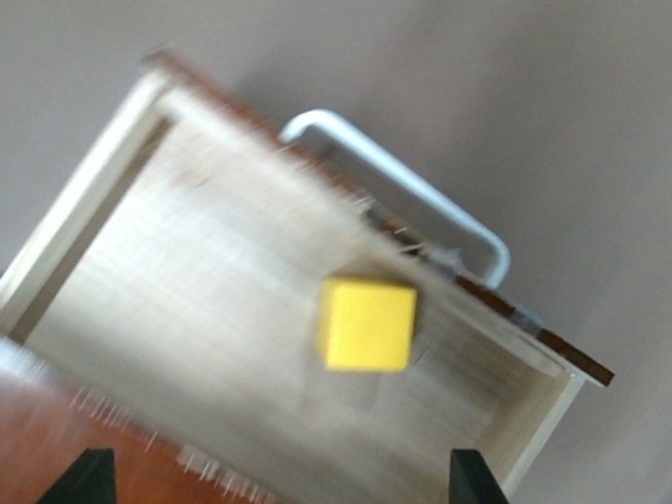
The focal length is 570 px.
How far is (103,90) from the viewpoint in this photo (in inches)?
18.15

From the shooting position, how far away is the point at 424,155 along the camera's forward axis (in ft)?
1.653

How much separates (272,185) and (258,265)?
5.3 cm

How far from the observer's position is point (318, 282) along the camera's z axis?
0.380 metres

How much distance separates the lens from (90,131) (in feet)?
1.516

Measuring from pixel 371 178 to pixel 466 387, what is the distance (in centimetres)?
19.7

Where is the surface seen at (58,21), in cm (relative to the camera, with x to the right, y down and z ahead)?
(-22.6, -18.7, 45.1)

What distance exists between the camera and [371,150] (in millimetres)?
424

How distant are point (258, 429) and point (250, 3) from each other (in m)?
0.341

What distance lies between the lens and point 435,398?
396 mm

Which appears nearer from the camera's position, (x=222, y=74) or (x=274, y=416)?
(x=274, y=416)

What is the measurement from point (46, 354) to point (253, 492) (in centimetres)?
15.7

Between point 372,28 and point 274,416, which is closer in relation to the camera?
point 274,416

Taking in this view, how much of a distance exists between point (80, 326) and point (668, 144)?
1.721 ft

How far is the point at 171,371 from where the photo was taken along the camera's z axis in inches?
14.34

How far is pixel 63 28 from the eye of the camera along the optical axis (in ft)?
1.485

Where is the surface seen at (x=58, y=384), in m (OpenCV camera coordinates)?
(-0.136, 0.065, 0.274)

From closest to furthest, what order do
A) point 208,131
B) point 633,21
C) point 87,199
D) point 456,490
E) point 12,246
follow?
point 456,490, point 87,199, point 208,131, point 12,246, point 633,21

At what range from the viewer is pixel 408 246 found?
347 mm

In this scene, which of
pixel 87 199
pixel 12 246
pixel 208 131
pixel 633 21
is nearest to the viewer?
pixel 87 199

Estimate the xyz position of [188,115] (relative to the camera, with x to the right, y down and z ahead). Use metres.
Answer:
(-0.087, -0.081, 0.333)

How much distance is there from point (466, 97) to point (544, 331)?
0.247 meters

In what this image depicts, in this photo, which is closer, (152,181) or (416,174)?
(152,181)
